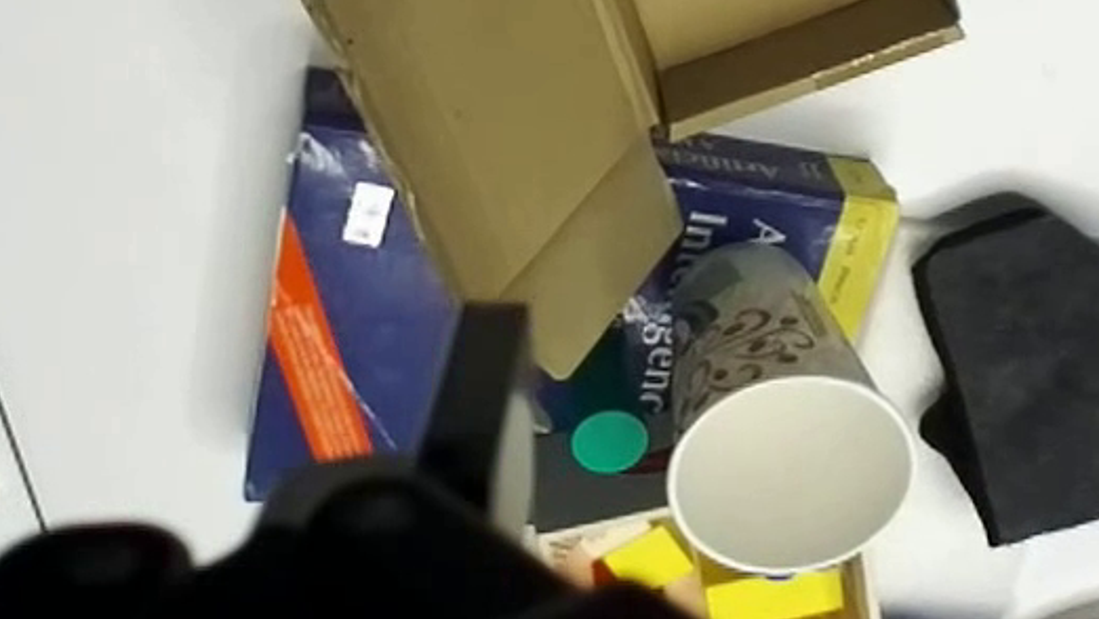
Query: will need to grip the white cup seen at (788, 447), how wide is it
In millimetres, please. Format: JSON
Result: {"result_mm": 77}
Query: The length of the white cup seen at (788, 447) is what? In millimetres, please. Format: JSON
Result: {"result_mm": 118}
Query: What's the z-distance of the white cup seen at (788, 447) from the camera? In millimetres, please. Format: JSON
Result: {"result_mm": 538}
